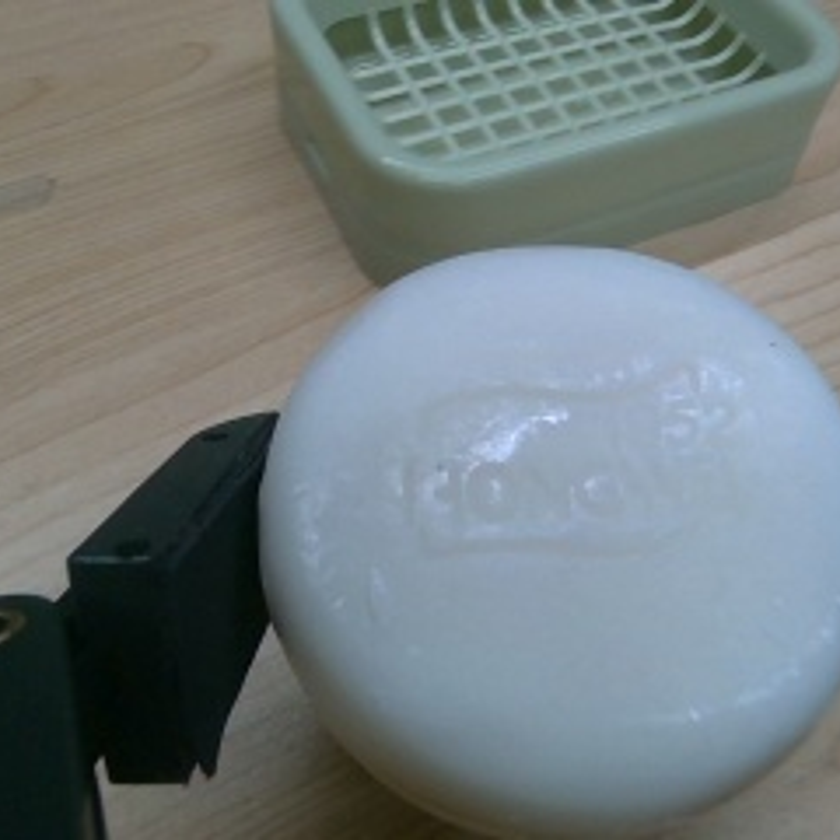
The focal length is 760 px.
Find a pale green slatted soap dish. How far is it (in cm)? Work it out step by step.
Location: (502, 120)
Endpoints: (292, 141), (806, 141)
Span in pixels = 806 - 292 = 514 px
Real span ≈ 12.5 cm
Depth = focal length × real span / span in pixels = 760 × 12.5 / 514 = 18.5 cm
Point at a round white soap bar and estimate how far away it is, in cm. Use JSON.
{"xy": [572, 519], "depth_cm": 7.3}
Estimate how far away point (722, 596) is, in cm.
7.0
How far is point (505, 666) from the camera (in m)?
0.07
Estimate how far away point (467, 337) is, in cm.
8.1
